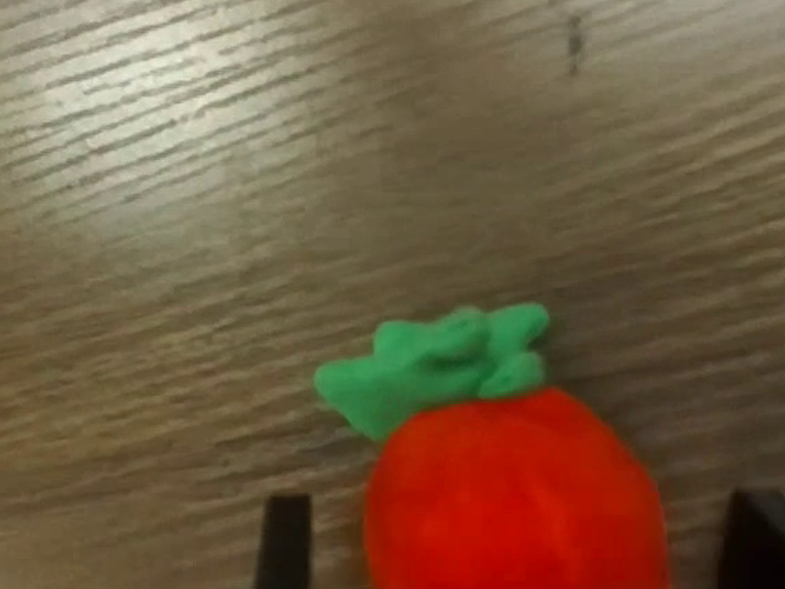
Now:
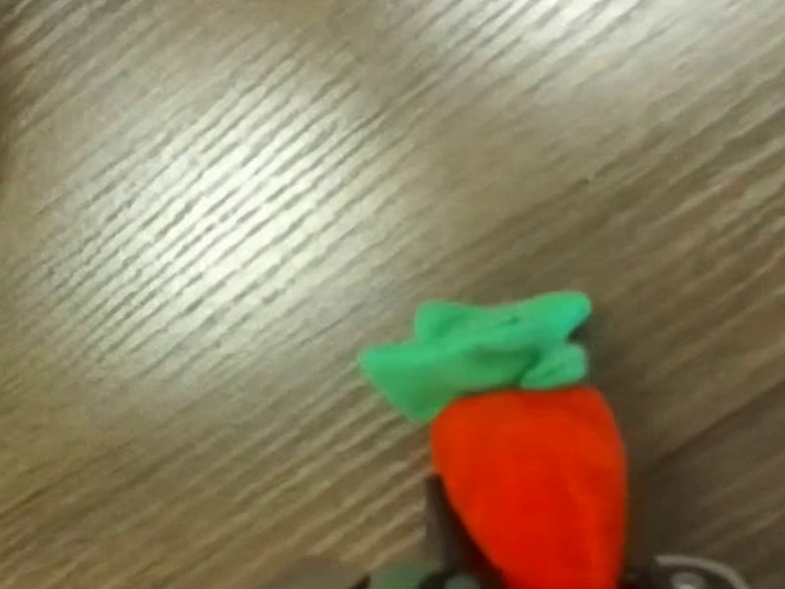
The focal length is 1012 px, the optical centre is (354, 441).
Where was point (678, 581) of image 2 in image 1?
on the gripper
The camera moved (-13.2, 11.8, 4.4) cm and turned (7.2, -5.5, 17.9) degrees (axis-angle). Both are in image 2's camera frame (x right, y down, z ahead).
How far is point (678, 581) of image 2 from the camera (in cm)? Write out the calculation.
Match in image 1: it moves with the camera, so can't triangulate
Depth by eye ≈ 13.3 cm
